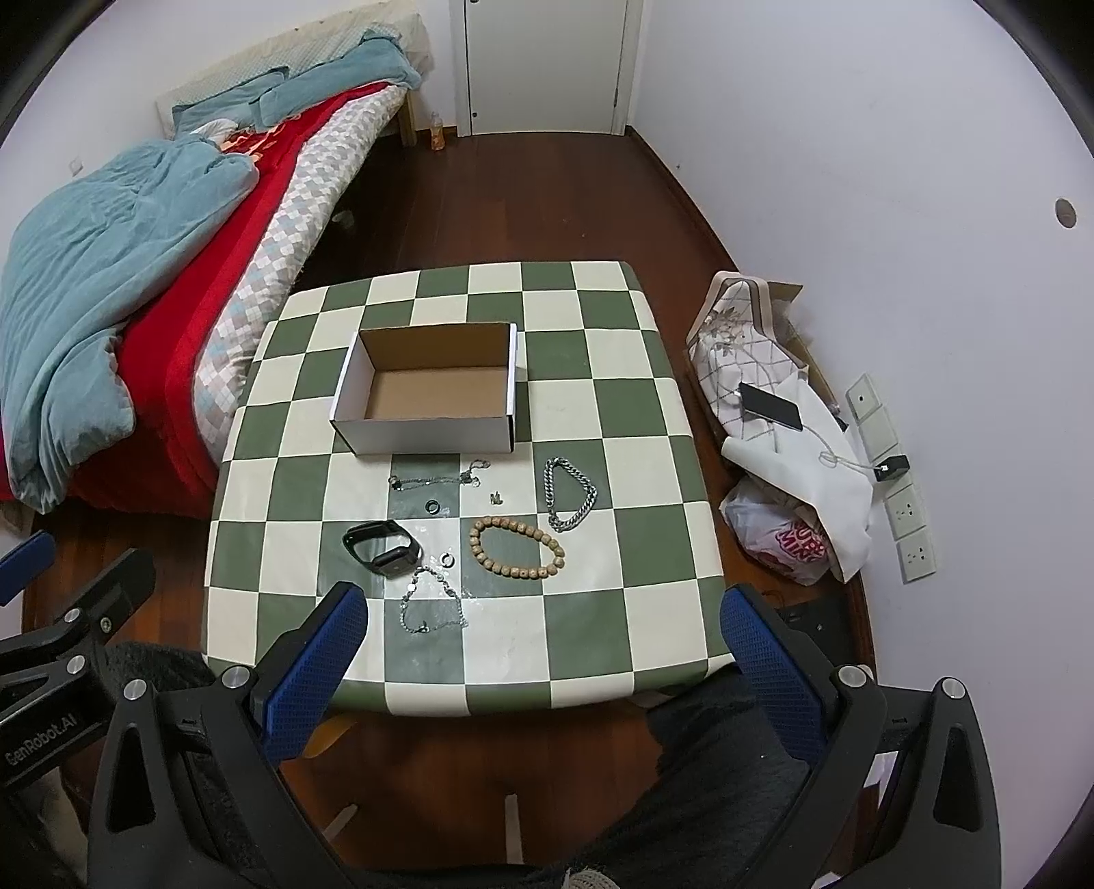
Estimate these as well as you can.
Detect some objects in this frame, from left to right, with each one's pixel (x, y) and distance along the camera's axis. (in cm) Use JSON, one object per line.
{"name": "white cardboard box", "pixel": [439, 388], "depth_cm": 47.5}
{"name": "white tote bag", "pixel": [732, 342], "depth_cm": 84.8}
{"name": "black smartphone", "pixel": [755, 401], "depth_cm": 77.6}
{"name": "plastic bag", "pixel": [772, 533], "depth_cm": 73.9}
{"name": "black charger", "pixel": [893, 467], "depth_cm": 59.8}

